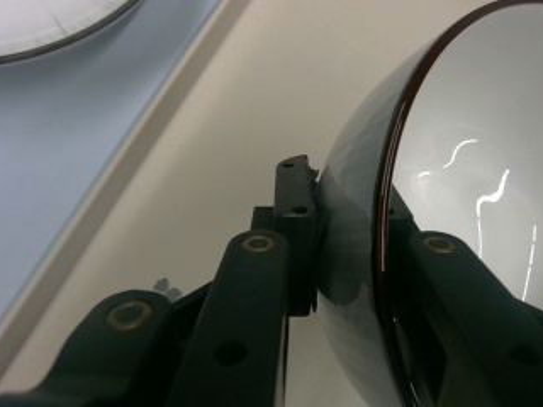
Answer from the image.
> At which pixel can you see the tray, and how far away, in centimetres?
(221, 128), 17.1 centimetres
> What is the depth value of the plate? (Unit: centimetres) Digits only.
15.5
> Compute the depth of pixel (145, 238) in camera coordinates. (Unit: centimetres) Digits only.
16.0
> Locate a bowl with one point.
(516, 170)
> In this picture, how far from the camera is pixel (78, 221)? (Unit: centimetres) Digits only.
14.4
